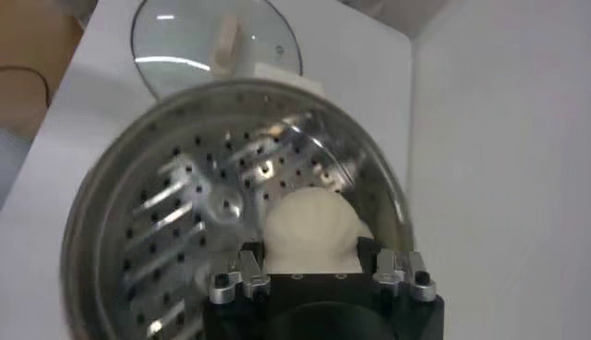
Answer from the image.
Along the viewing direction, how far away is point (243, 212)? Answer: 12.6 inches.
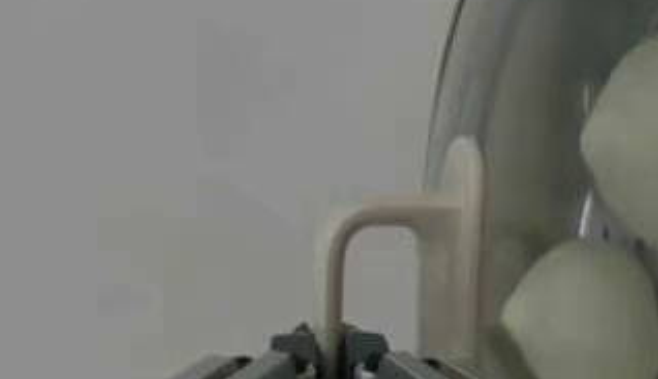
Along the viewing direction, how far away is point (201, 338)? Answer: 20.1 inches.
